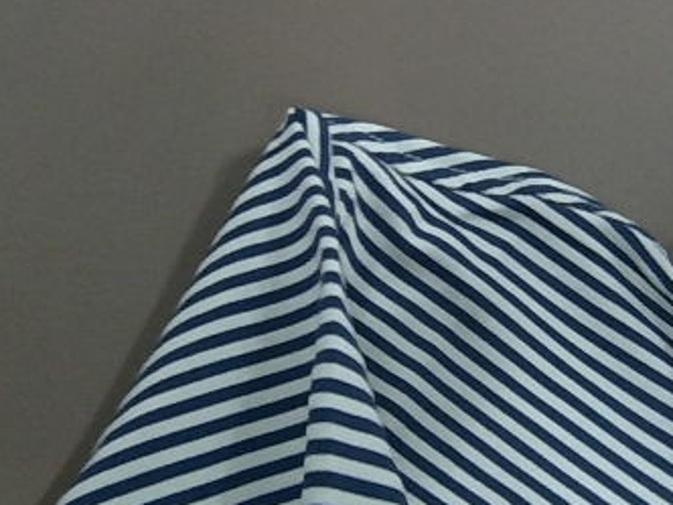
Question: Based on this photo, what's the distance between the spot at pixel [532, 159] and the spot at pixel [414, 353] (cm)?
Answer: Approximately 7.1 centimetres

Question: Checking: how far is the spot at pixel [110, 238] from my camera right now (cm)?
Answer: Approximately 23.5 centimetres

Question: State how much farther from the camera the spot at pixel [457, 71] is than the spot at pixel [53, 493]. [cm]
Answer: Approximately 6.1 centimetres

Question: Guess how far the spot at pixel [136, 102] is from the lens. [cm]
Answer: Approximately 25.0 centimetres

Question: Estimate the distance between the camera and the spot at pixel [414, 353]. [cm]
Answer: Approximately 23.4 centimetres

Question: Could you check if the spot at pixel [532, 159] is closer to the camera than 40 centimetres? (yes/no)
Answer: Yes

